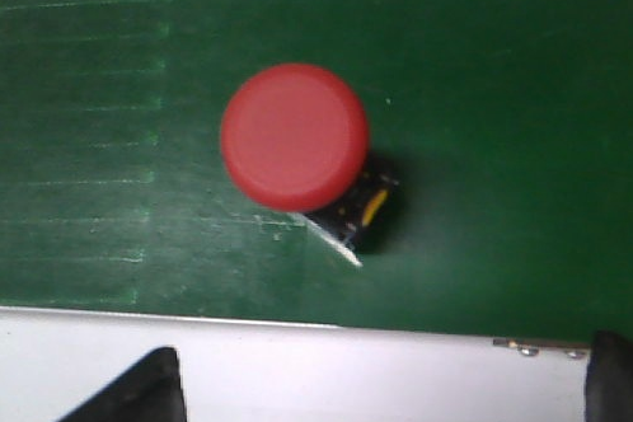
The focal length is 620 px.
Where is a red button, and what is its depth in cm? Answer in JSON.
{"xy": [295, 136], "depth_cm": 16.0}
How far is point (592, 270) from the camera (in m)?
0.219
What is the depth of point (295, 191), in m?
0.158
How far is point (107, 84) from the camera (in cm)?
24.8
